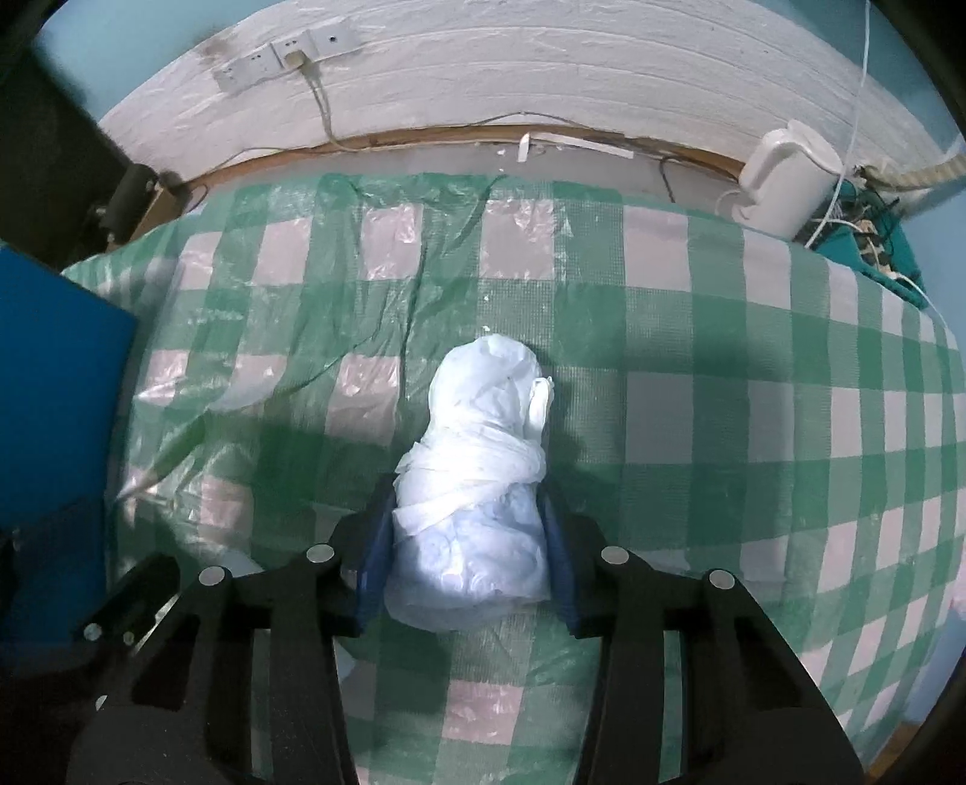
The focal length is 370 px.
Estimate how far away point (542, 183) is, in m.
0.14
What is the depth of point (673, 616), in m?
0.06
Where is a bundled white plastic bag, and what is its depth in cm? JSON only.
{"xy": [471, 549], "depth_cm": 8.5}
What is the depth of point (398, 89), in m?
0.54
